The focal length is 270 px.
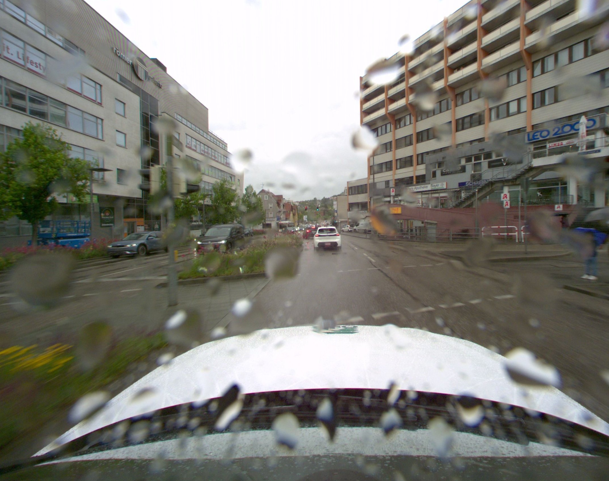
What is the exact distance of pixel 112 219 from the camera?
34.5 m

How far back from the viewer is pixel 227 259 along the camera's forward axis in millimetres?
8944

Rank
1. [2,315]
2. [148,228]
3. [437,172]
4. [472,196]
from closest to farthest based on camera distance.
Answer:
1. [2,315]
2. [472,196]
3. [437,172]
4. [148,228]

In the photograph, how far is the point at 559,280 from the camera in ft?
21.6

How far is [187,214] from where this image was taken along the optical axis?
1568 inches

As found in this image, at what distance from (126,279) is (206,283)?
361 cm

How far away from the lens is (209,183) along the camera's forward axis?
55731 mm

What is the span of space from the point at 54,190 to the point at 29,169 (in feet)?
7.39

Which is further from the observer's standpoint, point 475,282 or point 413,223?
point 413,223

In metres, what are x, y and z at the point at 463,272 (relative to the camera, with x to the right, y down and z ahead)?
(5.02, 0.99, 8.23)

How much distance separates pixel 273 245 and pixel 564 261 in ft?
37.7

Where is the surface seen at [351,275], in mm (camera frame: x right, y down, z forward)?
(1478, 1027, 8212)

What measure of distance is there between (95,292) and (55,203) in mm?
20033

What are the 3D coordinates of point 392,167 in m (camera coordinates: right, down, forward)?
(18.32, -14.95, 54.07)

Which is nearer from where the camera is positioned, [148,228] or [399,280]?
[399,280]

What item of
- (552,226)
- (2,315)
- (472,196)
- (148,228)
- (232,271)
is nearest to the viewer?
(2,315)

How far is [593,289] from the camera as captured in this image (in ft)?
17.4

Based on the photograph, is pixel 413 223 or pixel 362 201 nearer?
pixel 413 223

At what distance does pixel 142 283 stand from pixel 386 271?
739 cm

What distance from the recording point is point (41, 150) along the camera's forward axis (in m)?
19.8

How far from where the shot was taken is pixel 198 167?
5495 cm

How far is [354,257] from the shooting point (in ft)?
42.3

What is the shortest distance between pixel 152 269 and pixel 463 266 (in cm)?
1220
